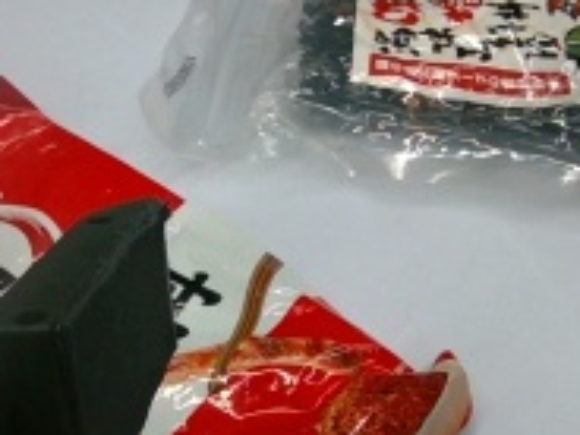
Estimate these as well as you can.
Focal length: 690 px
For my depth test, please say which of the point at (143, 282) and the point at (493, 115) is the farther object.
The point at (493, 115)
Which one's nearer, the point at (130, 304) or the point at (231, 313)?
The point at (130, 304)
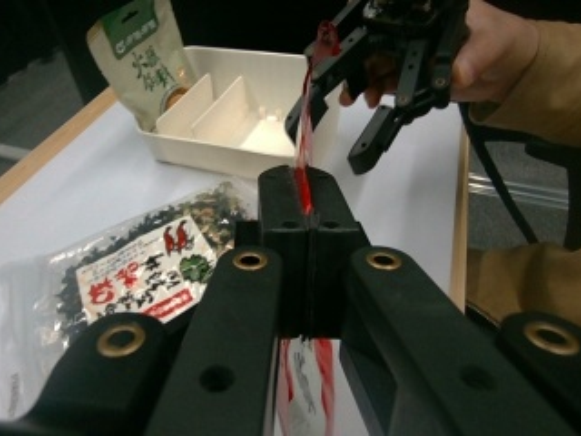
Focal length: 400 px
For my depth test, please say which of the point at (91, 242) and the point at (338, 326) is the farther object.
The point at (91, 242)
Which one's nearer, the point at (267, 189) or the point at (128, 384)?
The point at (128, 384)
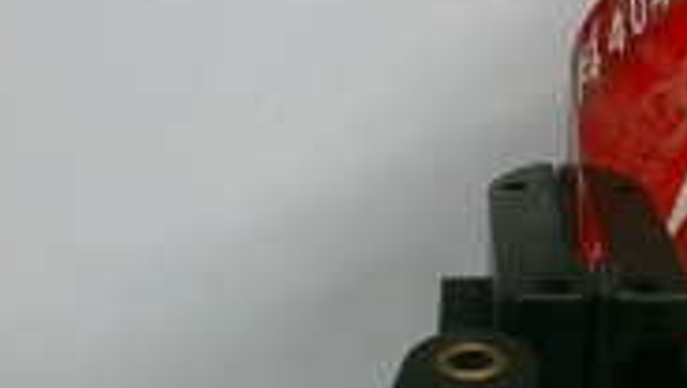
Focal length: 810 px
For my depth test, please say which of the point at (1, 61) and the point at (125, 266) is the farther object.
The point at (1, 61)
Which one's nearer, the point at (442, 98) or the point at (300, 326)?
The point at (300, 326)
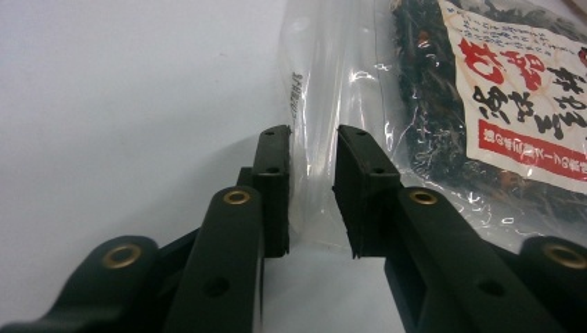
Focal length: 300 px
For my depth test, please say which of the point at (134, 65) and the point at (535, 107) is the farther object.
The point at (535, 107)
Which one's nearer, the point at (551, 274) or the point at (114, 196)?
The point at (551, 274)
